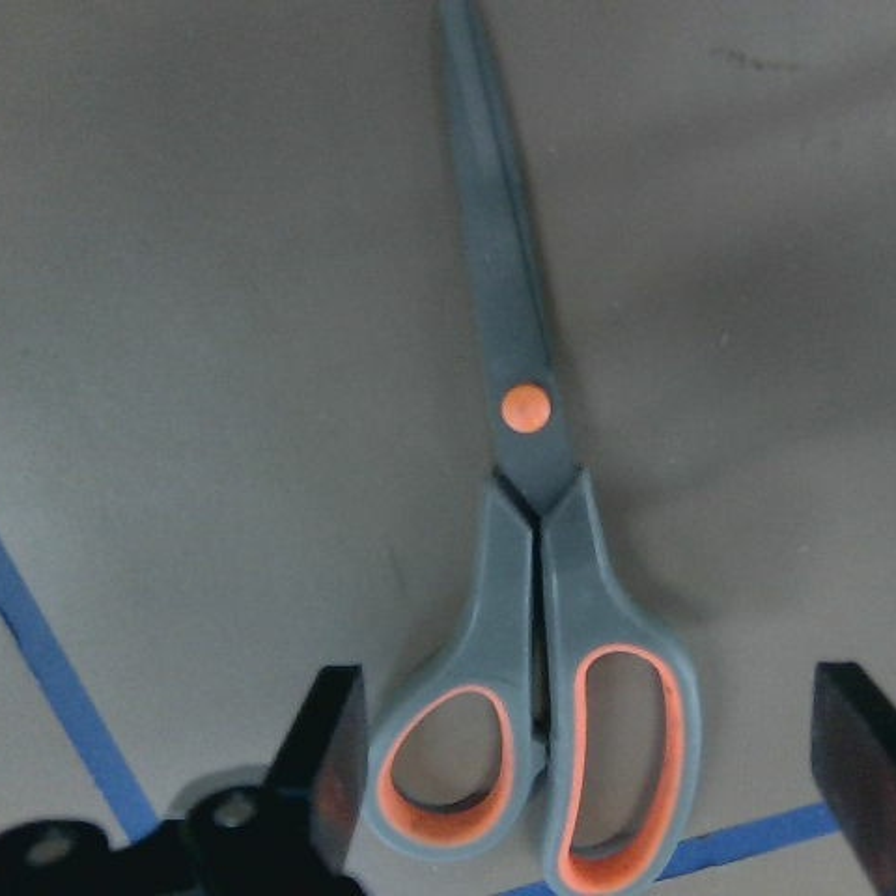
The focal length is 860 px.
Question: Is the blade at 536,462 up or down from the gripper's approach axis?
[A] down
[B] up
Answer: B

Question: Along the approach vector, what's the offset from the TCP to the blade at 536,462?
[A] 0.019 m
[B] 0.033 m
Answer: B

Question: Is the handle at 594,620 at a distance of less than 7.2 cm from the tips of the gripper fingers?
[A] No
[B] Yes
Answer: B

